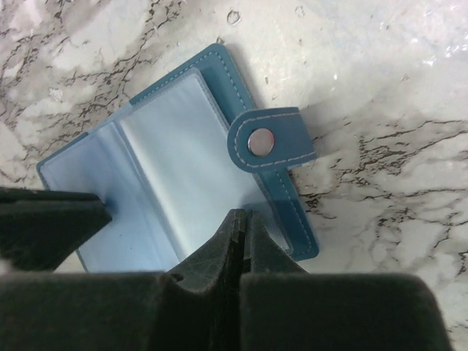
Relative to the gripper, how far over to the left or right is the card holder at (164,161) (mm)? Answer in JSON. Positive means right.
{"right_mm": -42}
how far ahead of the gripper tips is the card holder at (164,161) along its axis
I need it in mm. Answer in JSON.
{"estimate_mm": 27}
